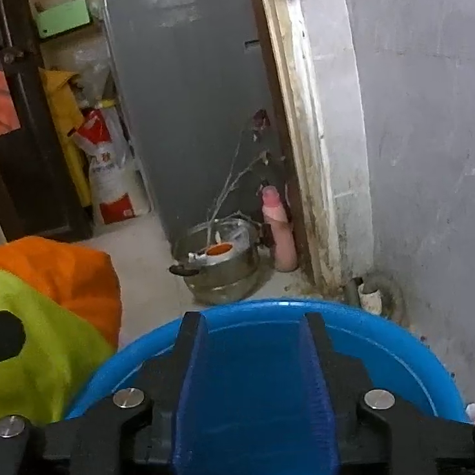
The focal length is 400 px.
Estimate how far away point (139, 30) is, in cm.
94.8
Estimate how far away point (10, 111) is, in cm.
131.0
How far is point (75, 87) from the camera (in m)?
1.540
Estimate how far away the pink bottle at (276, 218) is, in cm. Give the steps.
Actual span ≈ 23.6 cm
Edge pixels: (269, 186), (288, 271)
Span in the image = √((288 − 269)² + (271 − 186)²) = 87 px
Distance from the camera = focal length × actual span / span in the image = 400 × 23.6 / 87 = 108.5 cm
